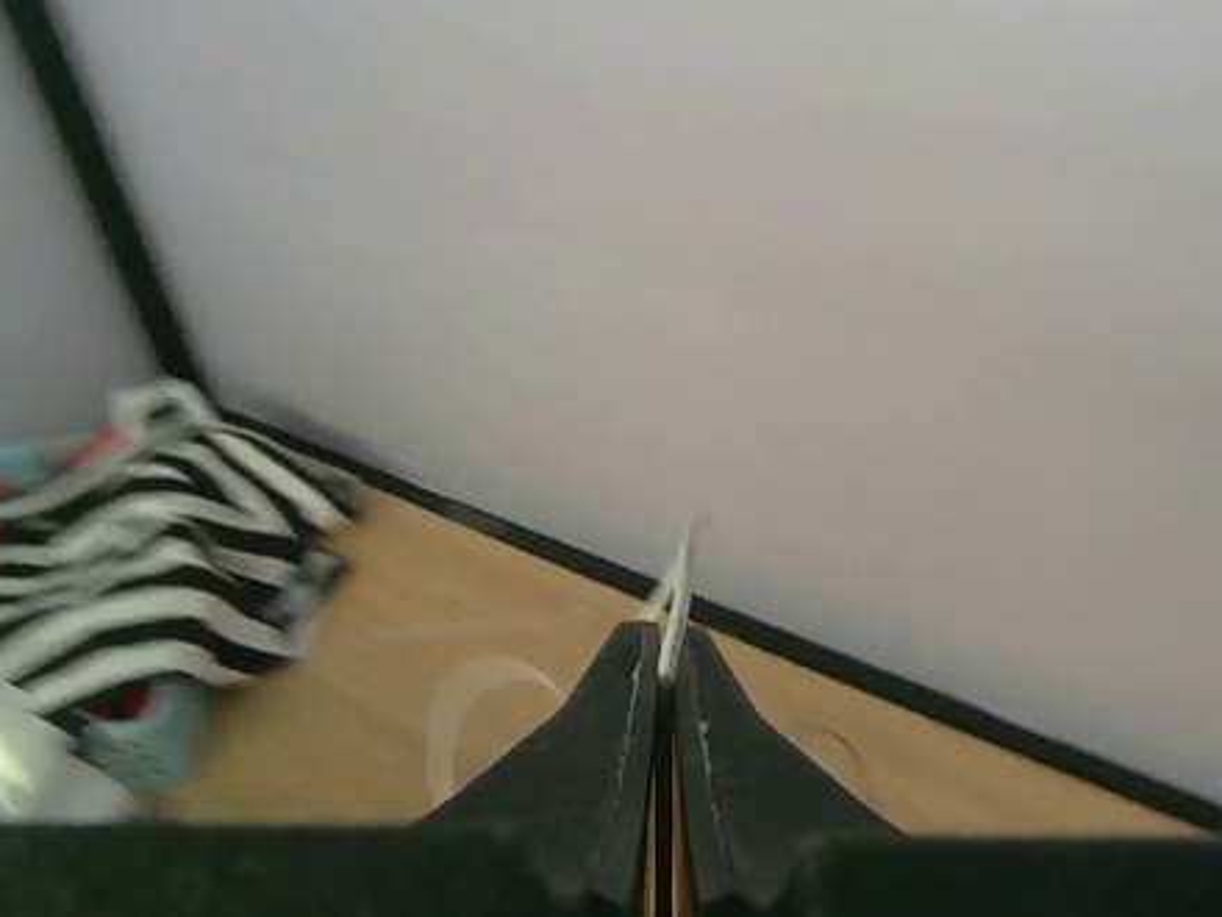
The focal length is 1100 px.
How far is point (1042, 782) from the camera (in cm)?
71.5
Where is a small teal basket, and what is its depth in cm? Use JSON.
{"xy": [154, 748], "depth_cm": 68.2}
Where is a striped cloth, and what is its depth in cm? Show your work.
Pixel: (162, 559)
Opposite edges: (12, 682), (294, 456)
Size in the image = √((294 − 12)² + (682 − 456)²) = 361 px
Physical size ≈ 24.8 cm
Depth = focal length × physical size ÷ size in the image = 1100 × 24.8 ÷ 361 = 75.6 cm
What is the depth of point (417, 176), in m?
0.726
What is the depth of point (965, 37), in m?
0.489
